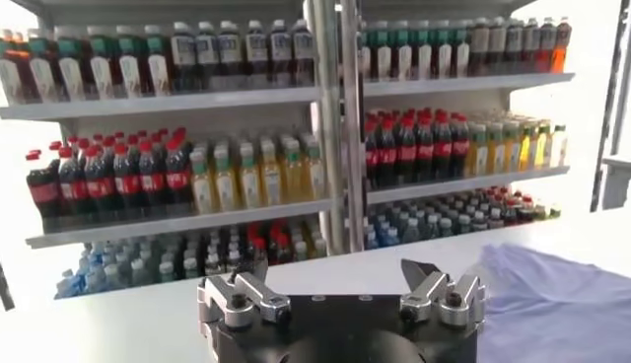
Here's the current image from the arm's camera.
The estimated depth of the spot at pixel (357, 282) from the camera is 46.6 cm.
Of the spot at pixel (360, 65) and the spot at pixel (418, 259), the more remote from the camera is the spot at pixel (360, 65).
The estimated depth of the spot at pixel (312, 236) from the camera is 119.4 cm.
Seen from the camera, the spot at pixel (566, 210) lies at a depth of 137.9 cm.
